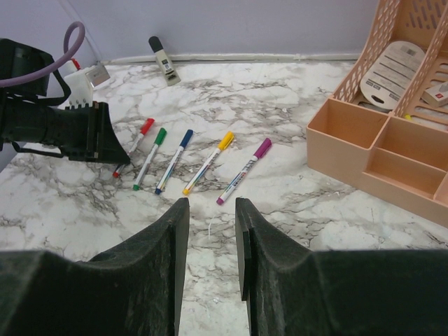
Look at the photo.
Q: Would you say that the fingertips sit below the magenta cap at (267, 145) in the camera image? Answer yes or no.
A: Yes.
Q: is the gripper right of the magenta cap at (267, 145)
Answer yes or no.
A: No.
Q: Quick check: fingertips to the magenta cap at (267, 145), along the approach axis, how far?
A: 24.4 centimetres.
